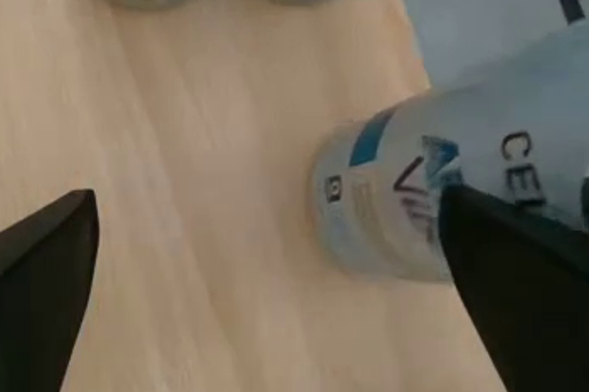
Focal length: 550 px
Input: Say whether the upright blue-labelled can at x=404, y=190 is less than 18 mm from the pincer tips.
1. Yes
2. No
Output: 2. No
